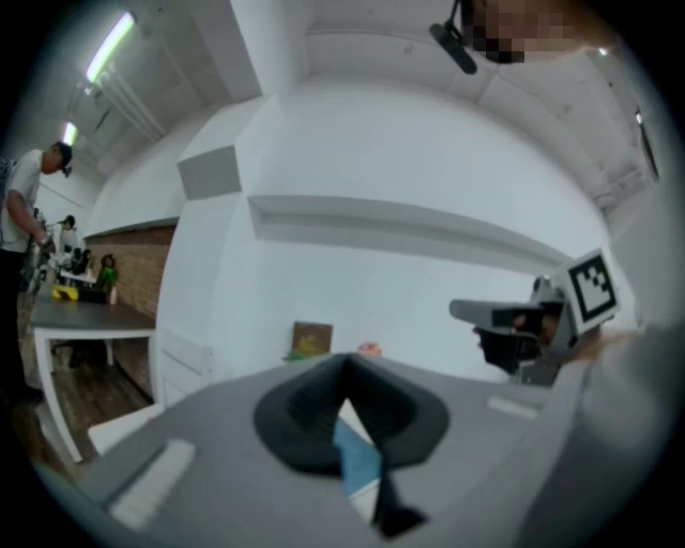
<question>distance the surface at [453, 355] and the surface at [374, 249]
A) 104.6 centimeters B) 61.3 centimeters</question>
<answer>B</answer>
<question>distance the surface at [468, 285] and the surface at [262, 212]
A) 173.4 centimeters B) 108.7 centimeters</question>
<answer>B</answer>
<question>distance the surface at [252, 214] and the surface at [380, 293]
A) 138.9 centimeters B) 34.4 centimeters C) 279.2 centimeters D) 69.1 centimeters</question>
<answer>D</answer>
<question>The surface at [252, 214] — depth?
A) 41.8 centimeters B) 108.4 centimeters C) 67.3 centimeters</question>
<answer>C</answer>
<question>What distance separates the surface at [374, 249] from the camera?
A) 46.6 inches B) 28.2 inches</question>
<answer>B</answer>
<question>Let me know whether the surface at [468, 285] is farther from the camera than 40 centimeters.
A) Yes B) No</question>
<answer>A</answer>
